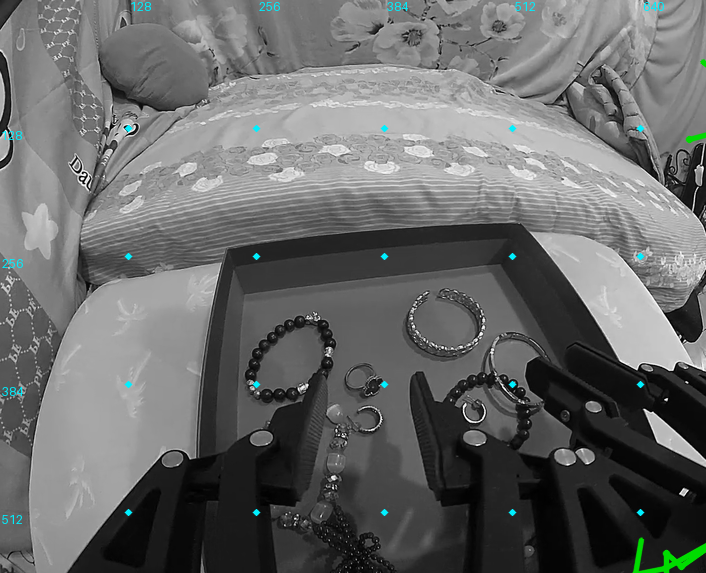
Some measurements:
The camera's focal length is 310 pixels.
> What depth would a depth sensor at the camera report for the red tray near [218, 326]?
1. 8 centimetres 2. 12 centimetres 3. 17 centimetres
3.
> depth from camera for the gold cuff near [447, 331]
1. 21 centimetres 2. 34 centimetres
1.
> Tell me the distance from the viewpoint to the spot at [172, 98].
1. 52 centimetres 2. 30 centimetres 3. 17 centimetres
1.
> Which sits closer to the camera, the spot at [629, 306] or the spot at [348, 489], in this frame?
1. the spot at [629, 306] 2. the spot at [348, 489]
2.
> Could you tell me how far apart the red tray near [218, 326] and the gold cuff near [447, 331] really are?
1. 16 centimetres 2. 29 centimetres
1.
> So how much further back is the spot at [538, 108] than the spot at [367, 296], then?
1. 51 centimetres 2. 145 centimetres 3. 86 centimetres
1.
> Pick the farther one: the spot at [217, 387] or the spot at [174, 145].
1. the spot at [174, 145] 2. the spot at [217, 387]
1.
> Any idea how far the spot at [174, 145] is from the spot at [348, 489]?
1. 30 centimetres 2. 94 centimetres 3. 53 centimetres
3.
